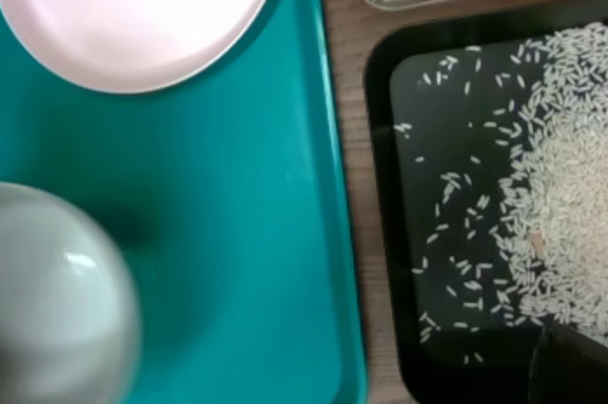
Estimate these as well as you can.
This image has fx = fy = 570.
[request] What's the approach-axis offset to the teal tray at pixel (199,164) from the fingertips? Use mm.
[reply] about 228 mm
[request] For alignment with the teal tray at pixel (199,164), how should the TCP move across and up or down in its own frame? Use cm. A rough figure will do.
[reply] left: 4 cm, down: 8 cm
